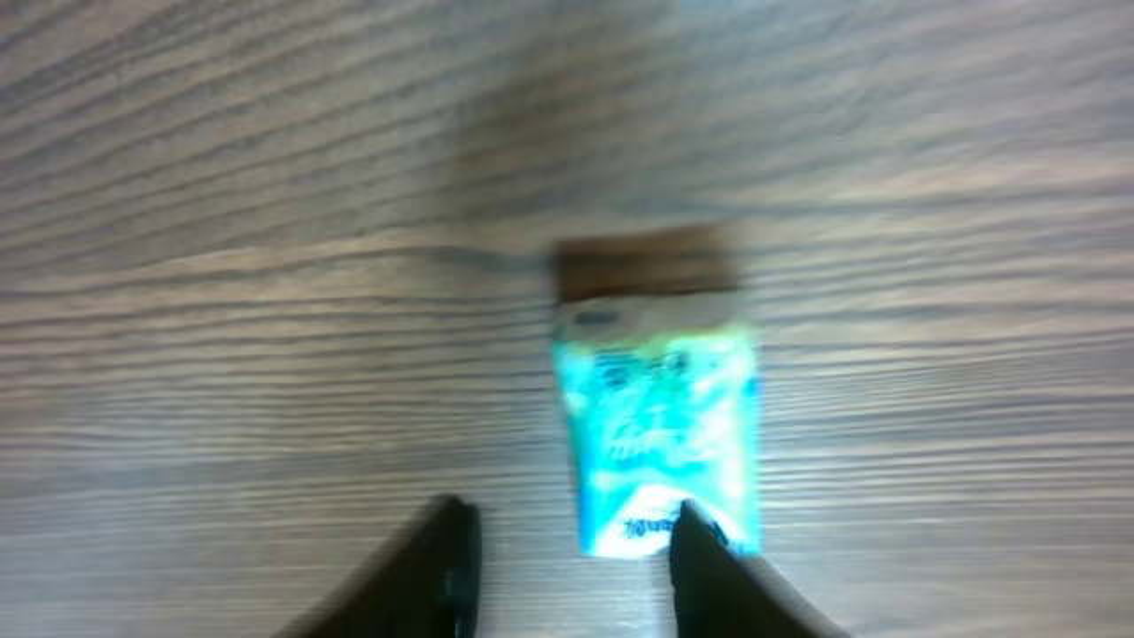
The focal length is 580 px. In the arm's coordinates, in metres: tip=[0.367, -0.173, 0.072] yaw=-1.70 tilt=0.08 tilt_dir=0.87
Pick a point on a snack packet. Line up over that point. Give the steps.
Snack packet: at (656, 353)
Going straight down, the gripper lands at: (580, 372)
Offset right in the picture: about 0.018 m
Offset up in the picture: about 0.005 m
Picture right, in the arm's axes = (cos(yaw), sin(yaw)) = (cos(-1.70), sin(-1.70)) = (-0.129, -0.992)
Picture up, in the arm's axes = (-sin(yaw), cos(yaw)) = (0.992, -0.129)
Move = offset right * picture right + offset up * picture up = 0.018 * (-0.129, -0.992) + 0.005 * (0.992, -0.129) = (0.003, -0.019) m
Goal = tip + move = (0.367, -0.173) + (0.003, -0.019) = (0.370, -0.192) m
Distance to move = sqrt(0.003^2 + (-0.019)^2) = 0.019 m
Lined up before moving (within 0.02 m)? 0.019 < 0.02, so yes
